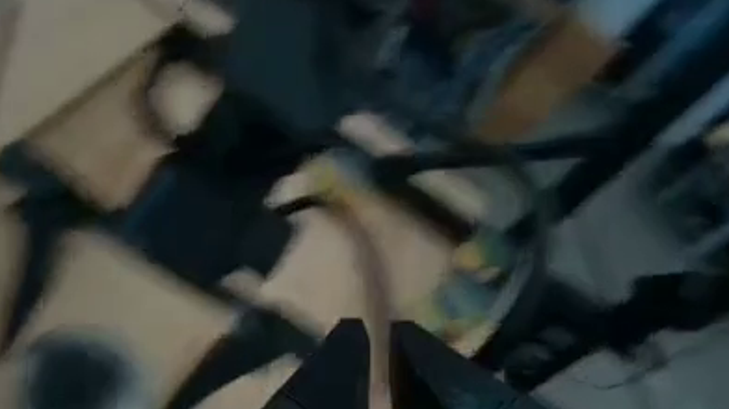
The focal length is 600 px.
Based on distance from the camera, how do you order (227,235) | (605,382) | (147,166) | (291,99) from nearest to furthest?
(291,99), (227,235), (147,166), (605,382)

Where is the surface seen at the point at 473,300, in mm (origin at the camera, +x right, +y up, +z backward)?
(138, -123, -772)

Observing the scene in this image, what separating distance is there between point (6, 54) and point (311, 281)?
0.34 meters

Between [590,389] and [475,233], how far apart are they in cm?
219.3

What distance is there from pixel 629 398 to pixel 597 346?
225.5 centimetres

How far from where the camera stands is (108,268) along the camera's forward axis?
0.46 metres

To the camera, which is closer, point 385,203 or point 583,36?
point 385,203

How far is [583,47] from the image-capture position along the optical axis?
3505mm

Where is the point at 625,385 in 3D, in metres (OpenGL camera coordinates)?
(1.261, -0.881, -2.923)

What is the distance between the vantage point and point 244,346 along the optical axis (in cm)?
29.1

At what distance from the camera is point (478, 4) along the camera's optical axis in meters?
2.48

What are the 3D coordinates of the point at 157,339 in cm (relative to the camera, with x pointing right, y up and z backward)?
(-15.7, -10.2, -44.1)

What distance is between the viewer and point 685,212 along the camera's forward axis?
460.8cm

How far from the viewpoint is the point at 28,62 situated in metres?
0.50

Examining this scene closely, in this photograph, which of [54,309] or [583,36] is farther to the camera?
[583,36]

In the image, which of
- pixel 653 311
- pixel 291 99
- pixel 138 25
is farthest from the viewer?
pixel 653 311

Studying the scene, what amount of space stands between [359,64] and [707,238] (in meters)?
4.86

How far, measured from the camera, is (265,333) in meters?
0.29

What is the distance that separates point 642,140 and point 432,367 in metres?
0.74

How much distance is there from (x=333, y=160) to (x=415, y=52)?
2088mm

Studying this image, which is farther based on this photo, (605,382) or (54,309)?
(605,382)

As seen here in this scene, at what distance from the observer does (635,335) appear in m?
0.93

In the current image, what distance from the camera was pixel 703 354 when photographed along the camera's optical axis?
3825 millimetres
